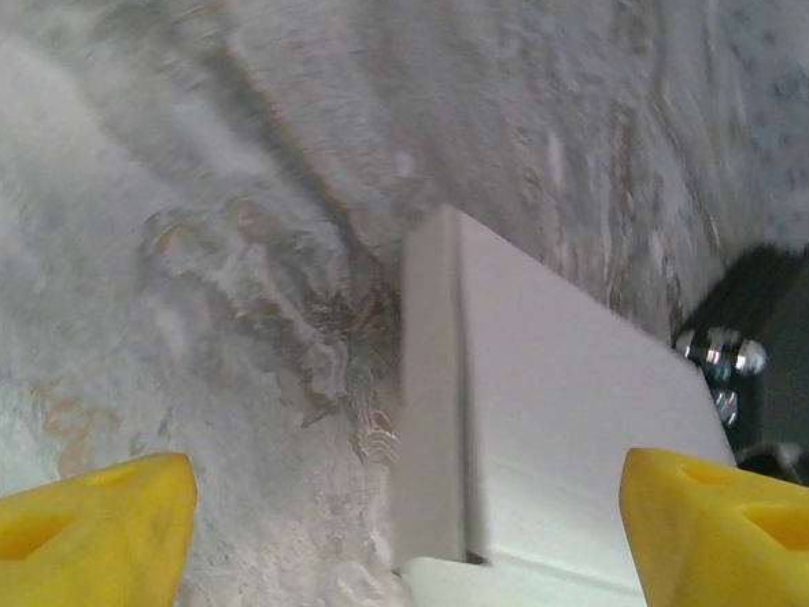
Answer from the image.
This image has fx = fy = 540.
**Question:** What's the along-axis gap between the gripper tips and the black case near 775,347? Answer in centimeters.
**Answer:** 28.5

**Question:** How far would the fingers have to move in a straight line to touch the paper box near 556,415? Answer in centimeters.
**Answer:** 10.5

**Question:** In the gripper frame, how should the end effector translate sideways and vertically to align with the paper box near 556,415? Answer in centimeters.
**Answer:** right: 5.2, down: 4.9

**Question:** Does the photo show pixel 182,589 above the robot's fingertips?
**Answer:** no

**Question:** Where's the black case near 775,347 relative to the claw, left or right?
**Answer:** right

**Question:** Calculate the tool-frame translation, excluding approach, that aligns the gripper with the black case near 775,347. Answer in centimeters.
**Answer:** right: 28.9, down: 15.5

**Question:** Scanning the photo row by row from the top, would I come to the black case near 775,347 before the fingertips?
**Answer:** yes

